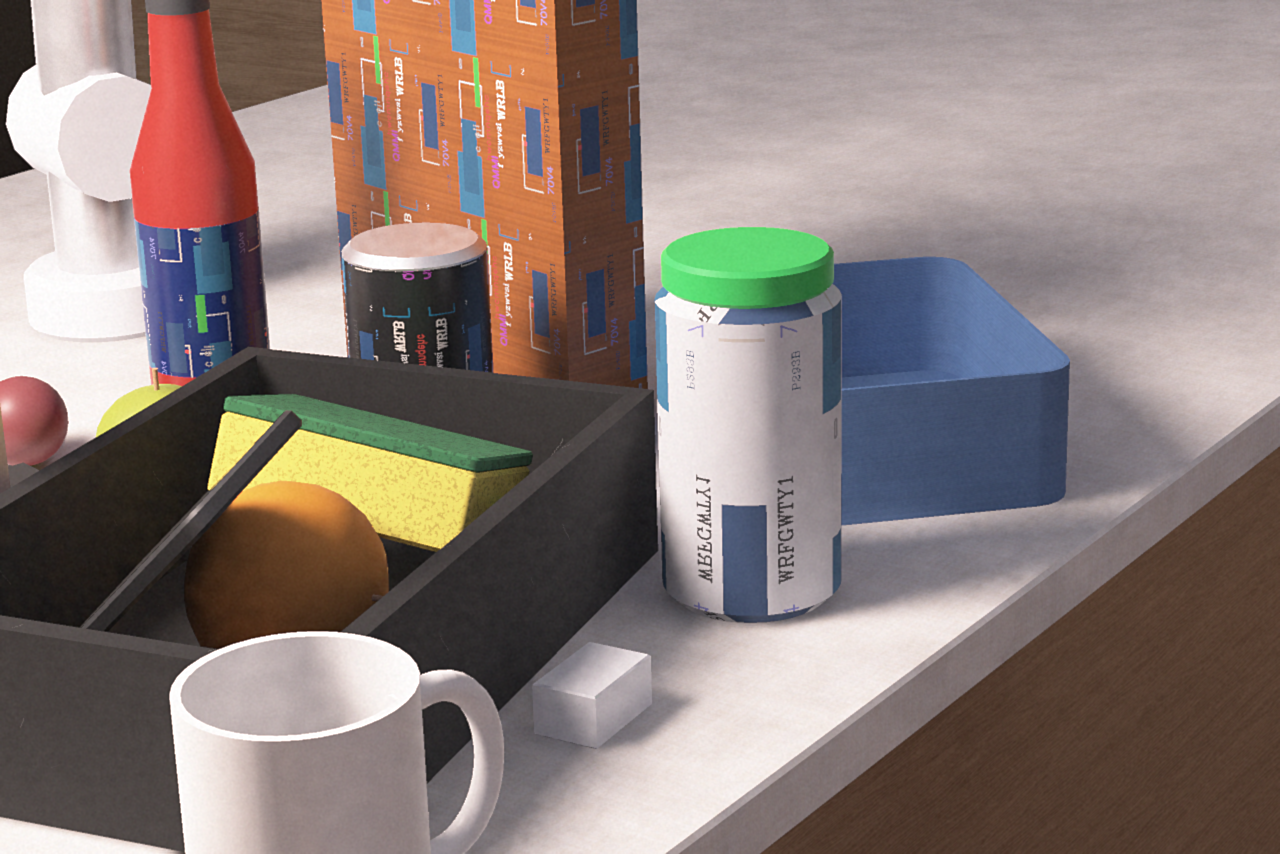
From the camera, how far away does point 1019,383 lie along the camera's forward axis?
3.716 ft

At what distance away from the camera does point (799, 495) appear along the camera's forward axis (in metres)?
1.024

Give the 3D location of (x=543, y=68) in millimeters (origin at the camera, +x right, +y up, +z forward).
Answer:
(-45, 166, 1175)

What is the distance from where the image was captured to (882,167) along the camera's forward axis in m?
1.744

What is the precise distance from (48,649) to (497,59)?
43.6 cm

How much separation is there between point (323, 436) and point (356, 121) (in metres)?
0.328

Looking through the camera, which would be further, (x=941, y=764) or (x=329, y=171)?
(x=941, y=764)

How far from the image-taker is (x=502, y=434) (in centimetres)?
111.4

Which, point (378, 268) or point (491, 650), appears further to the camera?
point (378, 268)

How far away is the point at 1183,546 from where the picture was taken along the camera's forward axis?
3333 mm

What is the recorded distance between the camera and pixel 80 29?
138.0 cm

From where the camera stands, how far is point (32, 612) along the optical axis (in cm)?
100.7

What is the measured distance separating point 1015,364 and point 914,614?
0.712 feet

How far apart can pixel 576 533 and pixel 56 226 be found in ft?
1.729

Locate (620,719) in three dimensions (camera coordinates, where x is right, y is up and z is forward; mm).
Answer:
(-7, -110, 954)

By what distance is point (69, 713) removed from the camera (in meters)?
0.875

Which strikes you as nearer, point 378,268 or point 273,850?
point 273,850
